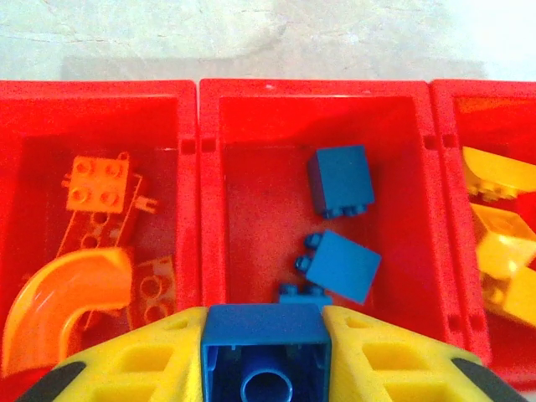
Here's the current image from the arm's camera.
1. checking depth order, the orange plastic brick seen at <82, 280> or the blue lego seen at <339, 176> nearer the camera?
the orange plastic brick
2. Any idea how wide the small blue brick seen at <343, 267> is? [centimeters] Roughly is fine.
around 4 centimeters
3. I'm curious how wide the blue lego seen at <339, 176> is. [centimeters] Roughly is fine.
around 4 centimeters
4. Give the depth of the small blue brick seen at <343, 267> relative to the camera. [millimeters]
around 197 millimeters
